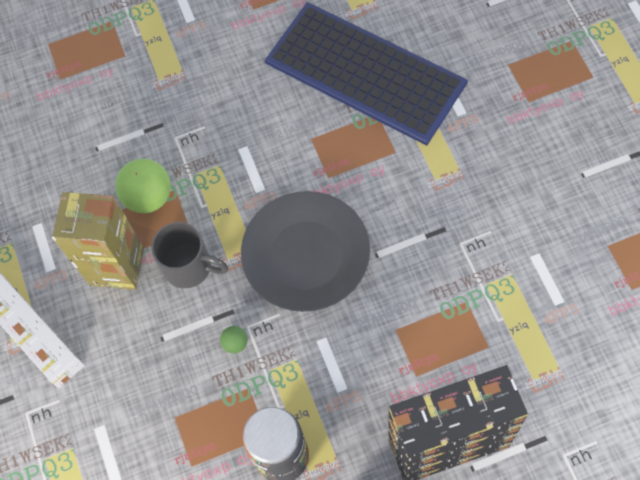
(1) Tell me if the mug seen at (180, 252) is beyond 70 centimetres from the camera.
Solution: Yes.
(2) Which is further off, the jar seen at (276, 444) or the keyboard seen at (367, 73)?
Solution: keyboard
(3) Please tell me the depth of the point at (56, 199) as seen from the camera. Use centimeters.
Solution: 159
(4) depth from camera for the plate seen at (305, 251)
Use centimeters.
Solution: 153
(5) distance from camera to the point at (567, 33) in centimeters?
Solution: 165
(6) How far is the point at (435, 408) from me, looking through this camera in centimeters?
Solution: 122
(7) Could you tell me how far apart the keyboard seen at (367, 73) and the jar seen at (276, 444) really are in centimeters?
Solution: 64
